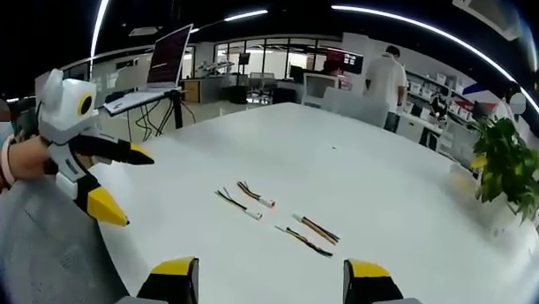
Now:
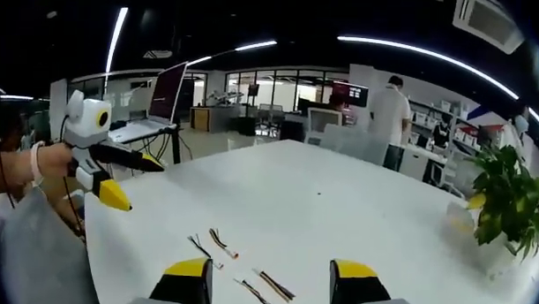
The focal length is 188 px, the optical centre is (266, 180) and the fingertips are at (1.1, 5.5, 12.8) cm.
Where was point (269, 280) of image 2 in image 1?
[313, 225]
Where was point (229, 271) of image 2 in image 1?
[269, 220]
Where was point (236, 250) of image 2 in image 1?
[272, 199]
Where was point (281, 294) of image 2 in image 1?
[327, 238]
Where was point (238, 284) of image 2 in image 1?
[281, 231]
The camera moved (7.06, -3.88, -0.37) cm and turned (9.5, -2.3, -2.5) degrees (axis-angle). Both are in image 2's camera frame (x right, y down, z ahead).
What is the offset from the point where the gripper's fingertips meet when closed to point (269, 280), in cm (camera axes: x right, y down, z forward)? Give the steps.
In image 1: (313, 225)
Lens distortion: small
Corrected for the turn = (313, 225) rotated by (-9.5, 2.3, 2.5) degrees = (321, 263)
Parallax in x = 321 − 269 = 52 px
Pixels from centre = 321 − 266 = 55 px
Depth = (focal length × move right − pixels from centre × move ahead) ÷ parallax = (188 × 7.06 − 55 × (-0.37)) ÷ 52 = (1327.28 − (-20.35)) ÷ 52 = 1347.63 ÷ 52 = 25.9 cm
Right of the camera ≈ 0.5 cm
Down from the camera ≈ 15.2 cm
Offset = (right, down, depth) − fingertips = (0.5, 15.2, 25.9) − (1.1, 5.5, 12.8) = (-0.6, 9.7, 13.1) cm
Would the fingertips close on that exact spot? no
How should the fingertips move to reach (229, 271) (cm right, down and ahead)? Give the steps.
In image 1: (269, 220)
Lens distortion: too large to triangulate
Depth by eye ≈ 27.3 cm
Right of the camera ≈ -5.9 cm
Down from the camera ≈ 14.6 cm
Offset = (right, down, depth) − fingertips = (-5.9, 14.6, 27.3) − (1.1, 5.5, 12.8) = (-7.0, 9.1, 14.5) cm
Would the fingertips close on that exact spot? no
